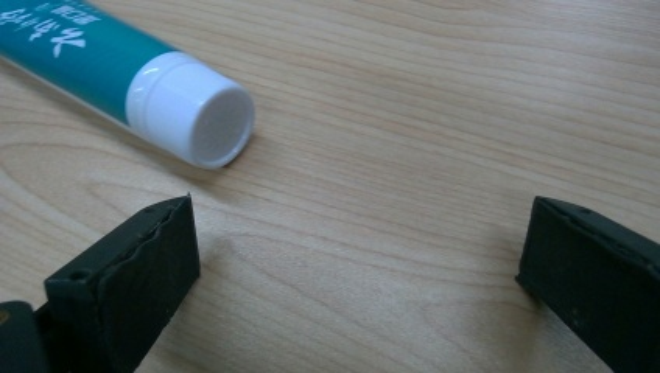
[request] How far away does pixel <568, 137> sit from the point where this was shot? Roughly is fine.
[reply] Approximately 12 cm.
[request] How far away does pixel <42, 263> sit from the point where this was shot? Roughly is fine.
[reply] Approximately 10 cm.
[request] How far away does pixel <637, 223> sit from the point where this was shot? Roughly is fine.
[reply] Approximately 10 cm.
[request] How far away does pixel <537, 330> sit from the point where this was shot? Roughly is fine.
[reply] Approximately 9 cm.
